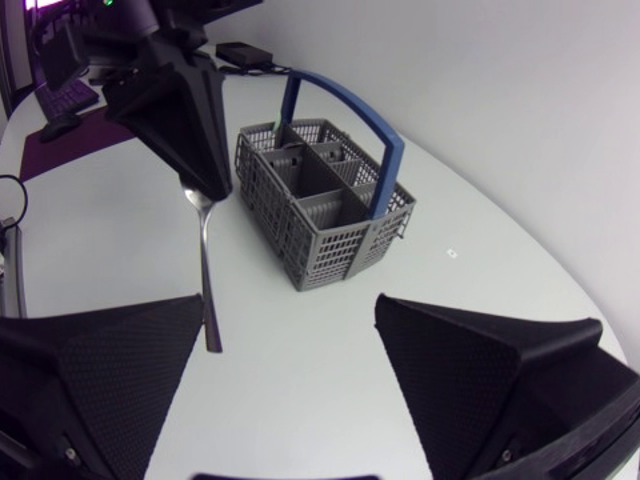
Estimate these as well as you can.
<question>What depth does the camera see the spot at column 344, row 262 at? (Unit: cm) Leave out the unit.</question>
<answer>37</answer>
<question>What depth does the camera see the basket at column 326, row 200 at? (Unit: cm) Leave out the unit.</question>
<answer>35</answer>
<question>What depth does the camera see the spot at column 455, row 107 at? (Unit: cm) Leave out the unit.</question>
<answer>63</answer>
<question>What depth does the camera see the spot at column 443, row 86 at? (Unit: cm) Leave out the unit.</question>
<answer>62</answer>
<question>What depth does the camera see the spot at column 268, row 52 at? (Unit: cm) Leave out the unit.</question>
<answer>94</answer>
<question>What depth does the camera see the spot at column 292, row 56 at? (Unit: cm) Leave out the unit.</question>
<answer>94</answer>
